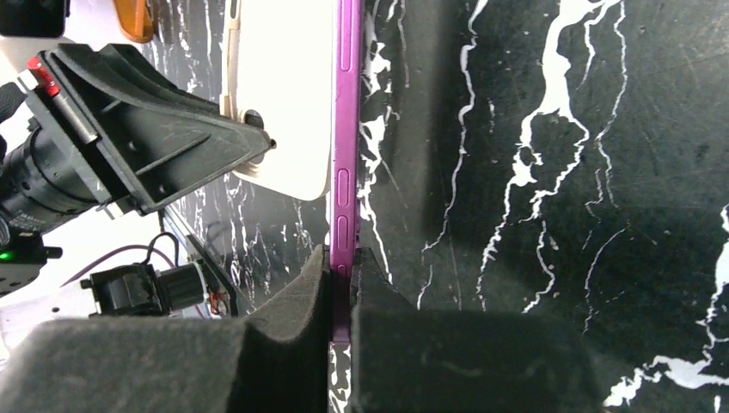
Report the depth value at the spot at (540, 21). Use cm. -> about 12.7 cm
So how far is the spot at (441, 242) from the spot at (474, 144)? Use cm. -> about 5.1 cm
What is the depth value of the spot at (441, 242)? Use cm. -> about 18.3 cm
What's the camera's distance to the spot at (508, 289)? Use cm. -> about 15.8 cm
